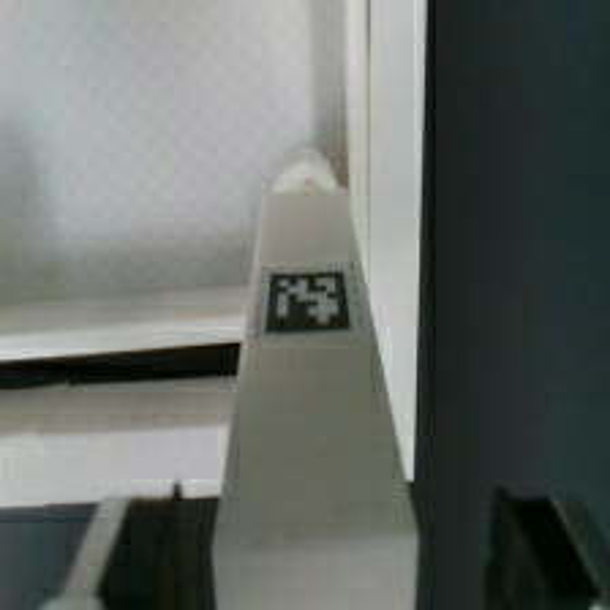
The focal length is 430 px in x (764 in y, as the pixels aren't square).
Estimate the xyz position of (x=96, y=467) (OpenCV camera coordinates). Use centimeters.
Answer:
(-9.8, 4.3, 19.8)

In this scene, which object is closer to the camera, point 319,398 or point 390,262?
point 319,398

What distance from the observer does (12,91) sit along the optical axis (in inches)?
7.65

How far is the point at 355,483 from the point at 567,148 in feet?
0.575

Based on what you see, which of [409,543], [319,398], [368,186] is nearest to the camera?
[409,543]

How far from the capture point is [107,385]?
0.701 ft

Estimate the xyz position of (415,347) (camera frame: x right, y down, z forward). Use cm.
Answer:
(4.6, 1.1, 18.6)

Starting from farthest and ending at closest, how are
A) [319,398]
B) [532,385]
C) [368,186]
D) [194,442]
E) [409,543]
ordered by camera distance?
[532,385]
[194,442]
[368,186]
[319,398]
[409,543]

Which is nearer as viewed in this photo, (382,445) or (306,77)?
(382,445)

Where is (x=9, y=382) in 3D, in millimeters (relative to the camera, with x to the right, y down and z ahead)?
(-152, 24, 219)

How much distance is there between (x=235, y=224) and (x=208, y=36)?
0.048m

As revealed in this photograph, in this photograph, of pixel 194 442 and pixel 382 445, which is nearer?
pixel 382 445

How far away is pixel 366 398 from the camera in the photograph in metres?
0.085

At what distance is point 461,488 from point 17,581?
24.9 centimetres

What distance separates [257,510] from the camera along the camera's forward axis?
0.229 feet

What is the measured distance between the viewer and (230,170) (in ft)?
0.656

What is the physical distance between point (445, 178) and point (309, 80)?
68 millimetres

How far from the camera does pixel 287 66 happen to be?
19.1 cm

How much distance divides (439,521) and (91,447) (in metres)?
0.176

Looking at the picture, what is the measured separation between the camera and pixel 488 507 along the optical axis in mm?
232

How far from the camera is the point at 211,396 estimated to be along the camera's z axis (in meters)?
0.206

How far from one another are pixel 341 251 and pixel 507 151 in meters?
0.113

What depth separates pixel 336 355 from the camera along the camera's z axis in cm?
9.4
